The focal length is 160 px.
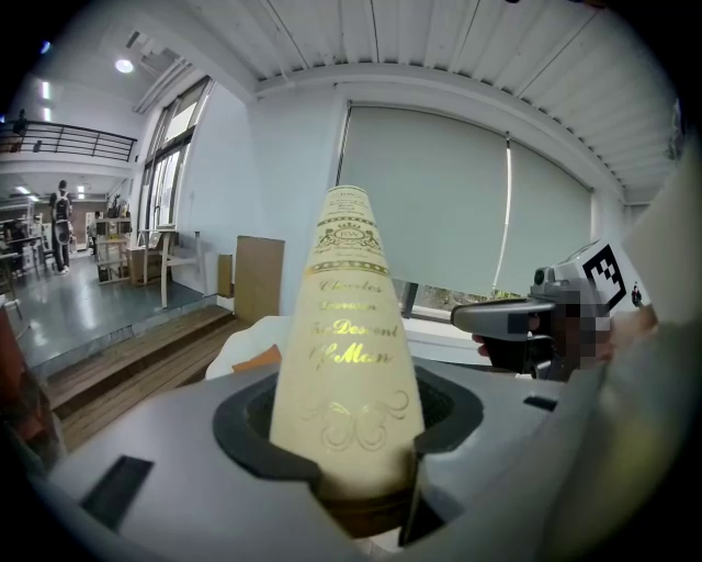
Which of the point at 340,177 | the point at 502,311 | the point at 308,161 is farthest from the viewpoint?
the point at 340,177

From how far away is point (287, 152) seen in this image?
1.328 m

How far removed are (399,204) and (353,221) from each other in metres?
1.560

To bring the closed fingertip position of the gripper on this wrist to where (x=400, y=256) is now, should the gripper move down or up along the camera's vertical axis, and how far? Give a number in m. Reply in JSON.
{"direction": "up", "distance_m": 0.279}

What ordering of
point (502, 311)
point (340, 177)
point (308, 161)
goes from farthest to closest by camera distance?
point (340, 177) → point (308, 161) → point (502, 311)

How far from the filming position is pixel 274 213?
1.455 m

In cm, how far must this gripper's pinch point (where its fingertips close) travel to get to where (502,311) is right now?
12.6

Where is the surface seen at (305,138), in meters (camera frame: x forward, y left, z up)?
(1.280, 0.439, 1.360)

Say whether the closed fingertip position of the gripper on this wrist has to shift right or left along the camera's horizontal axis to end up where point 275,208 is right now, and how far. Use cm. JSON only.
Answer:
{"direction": "left", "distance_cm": 73.4}

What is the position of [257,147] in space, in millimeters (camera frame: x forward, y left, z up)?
(1359, 1011, 1427)

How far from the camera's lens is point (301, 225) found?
143.4 centimetres

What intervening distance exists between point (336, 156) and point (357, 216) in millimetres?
1687

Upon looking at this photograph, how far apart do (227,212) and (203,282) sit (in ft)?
2.728

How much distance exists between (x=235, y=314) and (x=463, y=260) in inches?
99.37

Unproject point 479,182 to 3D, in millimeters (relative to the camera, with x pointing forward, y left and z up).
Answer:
(1273, -1292, 977)

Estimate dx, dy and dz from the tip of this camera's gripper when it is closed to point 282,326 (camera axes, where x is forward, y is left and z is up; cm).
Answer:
(100.9, 50.3, -28.4)

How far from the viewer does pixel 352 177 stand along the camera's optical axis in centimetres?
146.7

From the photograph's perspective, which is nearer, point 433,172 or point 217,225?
point 433,172

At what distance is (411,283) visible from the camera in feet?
5.284

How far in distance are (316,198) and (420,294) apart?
4.664ft

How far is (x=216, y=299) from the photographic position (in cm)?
163.6

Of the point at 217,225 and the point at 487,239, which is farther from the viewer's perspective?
the point at 217,225

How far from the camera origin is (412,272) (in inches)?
61.02

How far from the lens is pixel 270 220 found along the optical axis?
57.95 inches

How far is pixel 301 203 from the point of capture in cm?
140.0

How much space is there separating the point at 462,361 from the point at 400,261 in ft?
4.053

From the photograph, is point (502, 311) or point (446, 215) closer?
point (502, 311)
